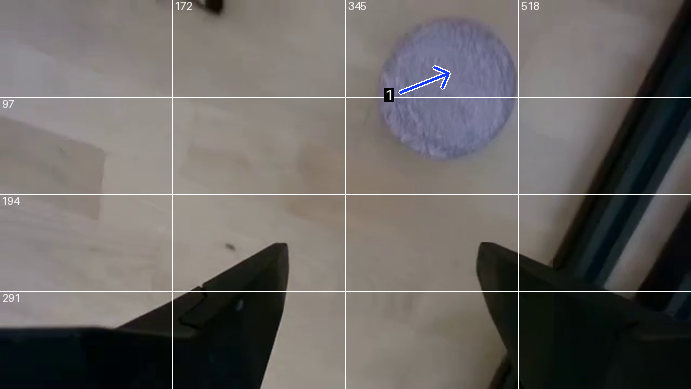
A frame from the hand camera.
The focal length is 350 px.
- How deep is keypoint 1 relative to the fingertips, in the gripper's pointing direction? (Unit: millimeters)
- 73 mm
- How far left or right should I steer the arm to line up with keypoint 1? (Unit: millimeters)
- Right 35 mm
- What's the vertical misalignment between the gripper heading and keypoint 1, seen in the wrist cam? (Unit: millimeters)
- Up 53 mm
